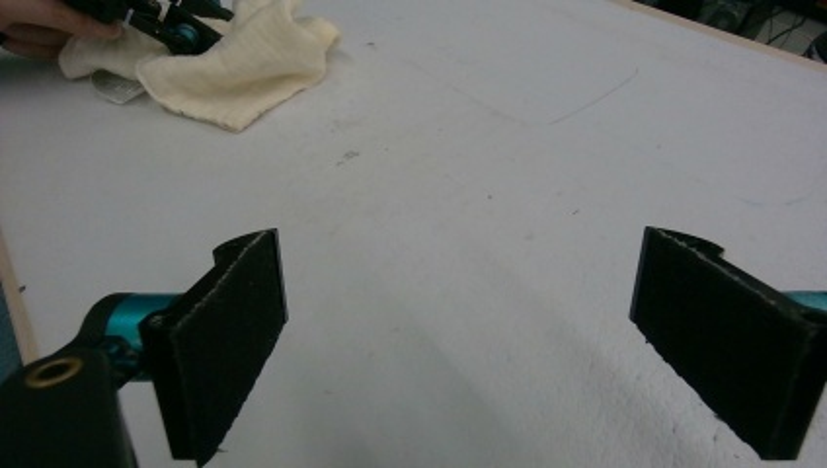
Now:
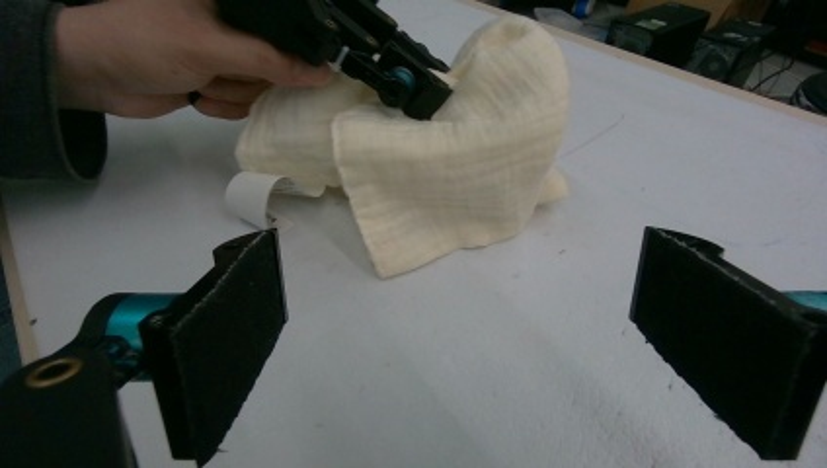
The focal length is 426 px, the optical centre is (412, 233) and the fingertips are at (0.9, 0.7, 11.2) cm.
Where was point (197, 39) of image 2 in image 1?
out of view
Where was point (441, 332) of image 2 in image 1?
[451, 295]
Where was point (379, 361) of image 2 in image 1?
[387, 326]
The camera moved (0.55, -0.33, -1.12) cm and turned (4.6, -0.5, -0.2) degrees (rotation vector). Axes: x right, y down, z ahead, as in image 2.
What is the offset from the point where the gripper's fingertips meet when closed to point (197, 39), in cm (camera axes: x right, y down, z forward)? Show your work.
Match in image 1: out of view, so can't triangulate
Depth by eye ≈ 19.9 cm
Right of the camera ≈ -10.2 cm
Down from the camera ≈ -9.2 cm
Offset = (right, down, depth) − fingertips = (-10.2, -9.2, 19.9) − (0.9, 0.7, 11.2) = (-11.1, -9.9, 8.7) cm
Would closing now pinch that exact spot? no
